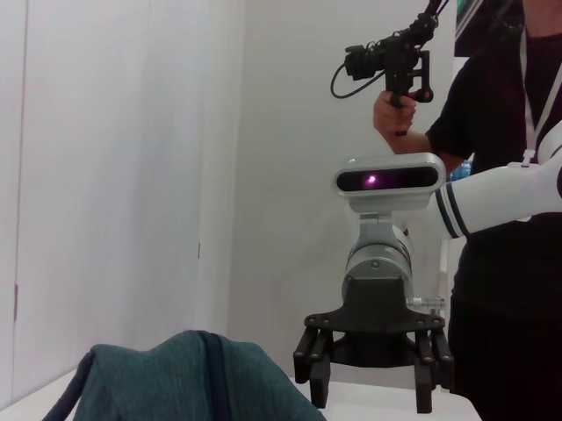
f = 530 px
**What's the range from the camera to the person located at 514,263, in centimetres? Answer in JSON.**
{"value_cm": 93.1}

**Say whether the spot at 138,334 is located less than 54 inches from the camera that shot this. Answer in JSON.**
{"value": true}

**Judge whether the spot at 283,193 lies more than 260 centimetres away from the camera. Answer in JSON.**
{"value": false}

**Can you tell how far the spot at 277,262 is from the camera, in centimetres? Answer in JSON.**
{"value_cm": 180.3}

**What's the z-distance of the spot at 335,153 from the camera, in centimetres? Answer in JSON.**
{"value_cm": 176.1}

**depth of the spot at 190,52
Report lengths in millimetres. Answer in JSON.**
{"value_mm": 1240}

